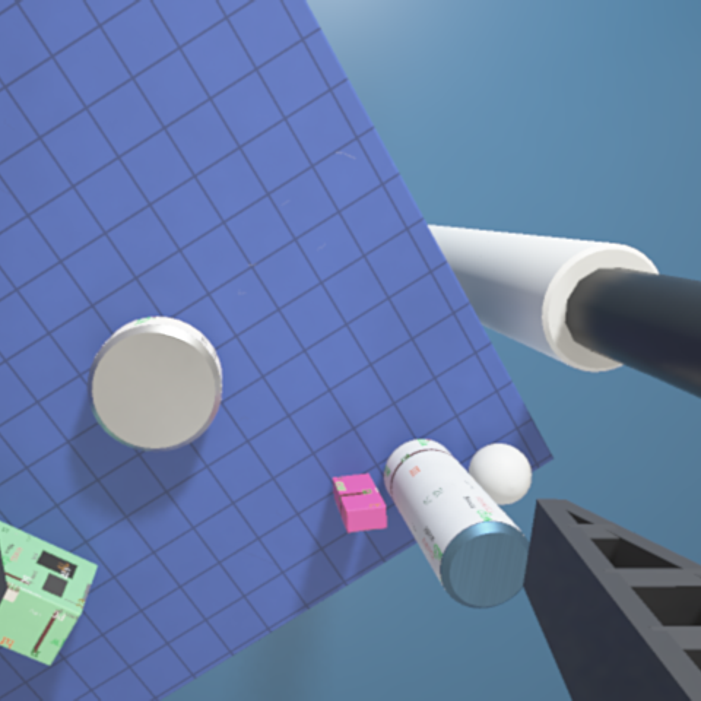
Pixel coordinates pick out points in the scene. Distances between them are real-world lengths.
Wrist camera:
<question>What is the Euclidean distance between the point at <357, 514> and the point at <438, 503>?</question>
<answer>2.5 inches.</answer>
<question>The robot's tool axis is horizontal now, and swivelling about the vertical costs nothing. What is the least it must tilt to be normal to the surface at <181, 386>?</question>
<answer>90°.</answer>
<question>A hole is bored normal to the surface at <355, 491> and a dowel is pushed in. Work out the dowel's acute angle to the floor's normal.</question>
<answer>90°.</answer>
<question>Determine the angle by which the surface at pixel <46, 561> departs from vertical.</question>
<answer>0°.</answer>
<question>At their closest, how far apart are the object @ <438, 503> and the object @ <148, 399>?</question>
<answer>5.2 inches.</answer>
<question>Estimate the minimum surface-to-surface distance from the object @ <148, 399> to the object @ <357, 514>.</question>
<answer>4.1 inches.</answer>
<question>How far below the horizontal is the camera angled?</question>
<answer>73°.</answer>
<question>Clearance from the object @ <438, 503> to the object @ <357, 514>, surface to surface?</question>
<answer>0.4 inches.</answer>
